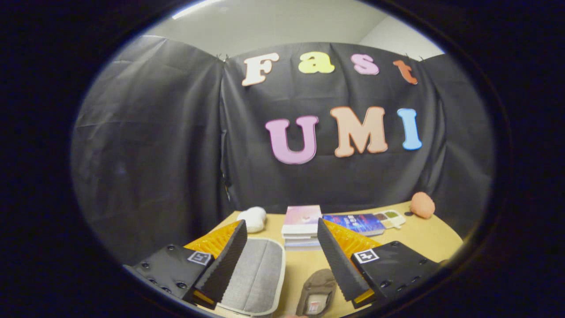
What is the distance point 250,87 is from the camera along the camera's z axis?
33.14 inches

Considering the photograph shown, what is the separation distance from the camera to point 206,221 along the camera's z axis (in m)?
0.71

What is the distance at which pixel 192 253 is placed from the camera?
0.06 m

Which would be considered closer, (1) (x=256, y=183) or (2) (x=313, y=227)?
(2) (x=313, y=227)

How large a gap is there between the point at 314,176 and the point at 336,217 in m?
0.34

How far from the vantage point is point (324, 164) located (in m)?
0.85

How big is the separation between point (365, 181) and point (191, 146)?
1.05 m

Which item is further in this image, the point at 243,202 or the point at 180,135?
the point at 243,202

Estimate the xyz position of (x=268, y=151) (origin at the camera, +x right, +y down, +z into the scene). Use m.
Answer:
(-0.120, -0.101, 0.905)

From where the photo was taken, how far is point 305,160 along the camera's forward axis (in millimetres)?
877

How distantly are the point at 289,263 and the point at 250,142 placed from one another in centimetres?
80.0

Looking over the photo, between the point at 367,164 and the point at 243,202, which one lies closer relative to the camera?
the point at 367,164

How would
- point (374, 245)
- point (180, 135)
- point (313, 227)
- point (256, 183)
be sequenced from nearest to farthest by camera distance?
point (374, 245), point (313, 227), point (180, 135), point (256, 183)

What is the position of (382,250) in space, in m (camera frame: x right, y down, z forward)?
(0.063, 0.065, 0.064)

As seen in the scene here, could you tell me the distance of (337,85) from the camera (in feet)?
2.40

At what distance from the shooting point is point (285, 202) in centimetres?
94.6

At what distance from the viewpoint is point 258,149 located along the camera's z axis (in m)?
0.92

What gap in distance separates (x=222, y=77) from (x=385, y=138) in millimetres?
1268

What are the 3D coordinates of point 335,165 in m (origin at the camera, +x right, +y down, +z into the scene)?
(0.289, 0.005, 0.838)

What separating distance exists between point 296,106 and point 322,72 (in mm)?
333

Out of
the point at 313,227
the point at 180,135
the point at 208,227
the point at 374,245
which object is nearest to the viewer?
the point at 374,245

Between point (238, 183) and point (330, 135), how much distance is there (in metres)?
0.70

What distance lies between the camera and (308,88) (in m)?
0.78
